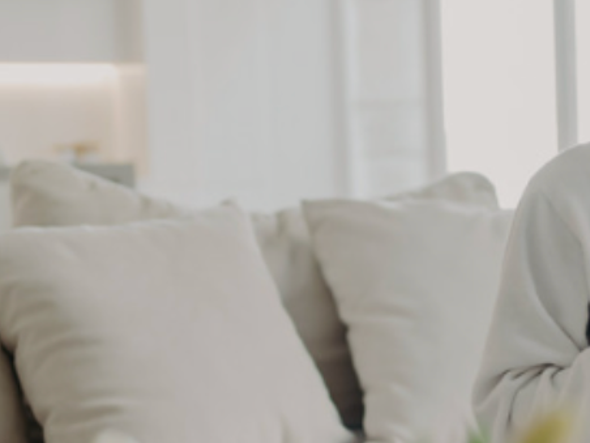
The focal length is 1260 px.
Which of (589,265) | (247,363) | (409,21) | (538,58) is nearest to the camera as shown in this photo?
(589,265)

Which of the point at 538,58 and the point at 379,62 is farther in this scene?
the point at 379,62

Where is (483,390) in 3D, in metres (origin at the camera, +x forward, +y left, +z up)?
(1.51, -0.23, -0.20)

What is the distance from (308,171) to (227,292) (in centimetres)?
500

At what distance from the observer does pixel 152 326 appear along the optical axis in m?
1.86

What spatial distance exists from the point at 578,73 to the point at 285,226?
3.25 meters

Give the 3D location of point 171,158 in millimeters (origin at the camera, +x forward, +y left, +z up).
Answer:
(6423, 610, 310)

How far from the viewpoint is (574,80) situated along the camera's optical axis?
5208mm

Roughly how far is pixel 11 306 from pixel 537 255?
81cm

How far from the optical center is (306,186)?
692 centimetres

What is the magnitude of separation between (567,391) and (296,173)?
5.55 meters

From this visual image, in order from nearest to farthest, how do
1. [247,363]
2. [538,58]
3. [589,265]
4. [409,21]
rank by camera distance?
[589,265] < [247,363] < [538,58] < [409,21]

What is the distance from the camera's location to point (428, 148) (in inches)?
250

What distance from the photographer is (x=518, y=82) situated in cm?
566

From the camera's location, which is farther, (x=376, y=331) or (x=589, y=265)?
(x=376, y=331)

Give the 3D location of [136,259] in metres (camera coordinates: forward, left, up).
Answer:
(1.93, 0.24, -0.06)

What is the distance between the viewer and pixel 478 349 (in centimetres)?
203

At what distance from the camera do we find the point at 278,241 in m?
2.21

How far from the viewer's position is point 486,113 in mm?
5969

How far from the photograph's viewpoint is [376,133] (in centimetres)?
674

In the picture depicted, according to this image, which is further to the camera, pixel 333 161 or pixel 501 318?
pixel 333 161

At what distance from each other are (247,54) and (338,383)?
471cm

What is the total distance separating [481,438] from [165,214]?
5.45 feet
